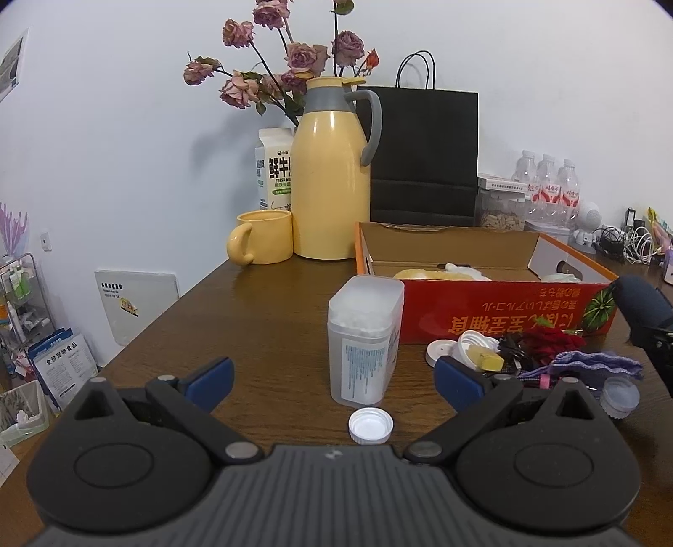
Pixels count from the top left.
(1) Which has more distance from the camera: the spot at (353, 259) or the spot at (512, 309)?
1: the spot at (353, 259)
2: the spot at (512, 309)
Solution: 1: the spot at (353, 259)
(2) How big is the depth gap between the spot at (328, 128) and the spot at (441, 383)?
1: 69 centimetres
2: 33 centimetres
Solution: 2: 33 centimetres
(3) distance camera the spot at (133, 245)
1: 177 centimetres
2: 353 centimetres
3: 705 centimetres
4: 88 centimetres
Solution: 4: 88 centimetres
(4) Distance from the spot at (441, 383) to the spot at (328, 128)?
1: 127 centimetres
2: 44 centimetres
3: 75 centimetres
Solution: 2: 44 centimetres
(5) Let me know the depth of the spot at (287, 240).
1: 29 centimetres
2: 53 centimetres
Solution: 2: 53 centimetres
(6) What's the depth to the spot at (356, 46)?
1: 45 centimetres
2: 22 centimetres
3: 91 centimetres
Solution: 1: 45 centimetres
